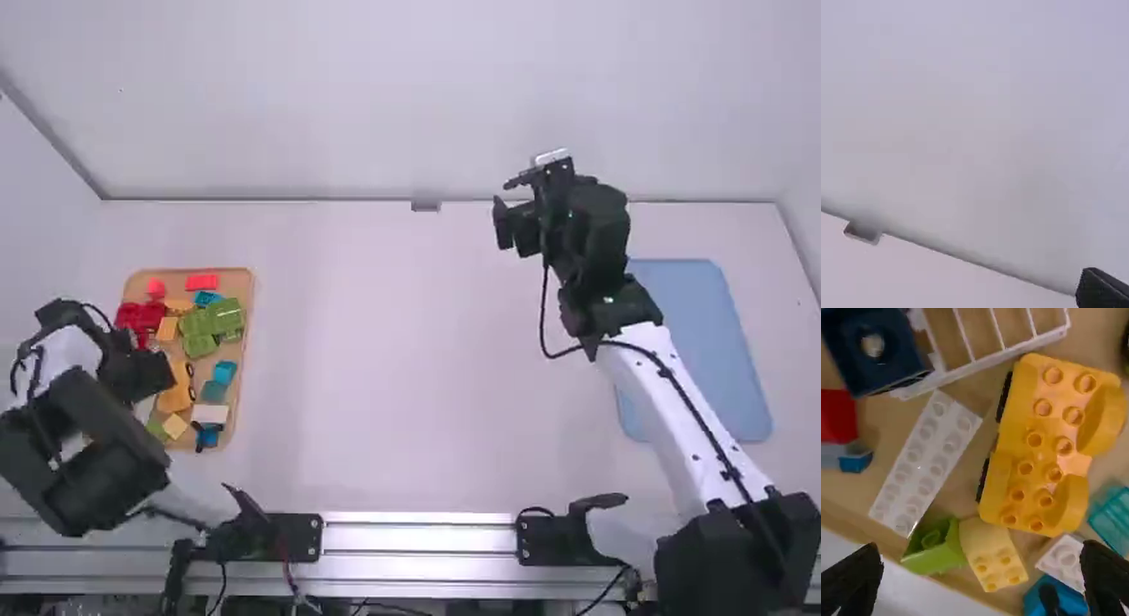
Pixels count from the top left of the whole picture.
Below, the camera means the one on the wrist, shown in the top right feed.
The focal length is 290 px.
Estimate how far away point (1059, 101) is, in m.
0.338
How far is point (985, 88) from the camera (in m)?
0.351
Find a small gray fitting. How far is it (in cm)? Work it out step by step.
Position in the image: (862, 234)
Opposite edges: (845, 227), (879, 239)
Apparent size = sqrt((879 - 845)^2 + (239 - 227)^2) = 36 px
Physical size: about 6.8 cm
Distance from the camera = focal length * physical size / apparent size = 290 * 6.8 / 36 = 54.8 cm
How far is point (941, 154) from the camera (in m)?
0.423
